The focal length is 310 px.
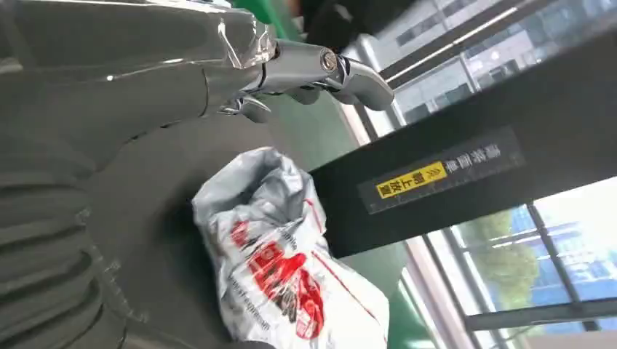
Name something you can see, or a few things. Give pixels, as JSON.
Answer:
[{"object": "parcel", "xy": [280, 265]}]

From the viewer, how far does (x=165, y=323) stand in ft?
0.867
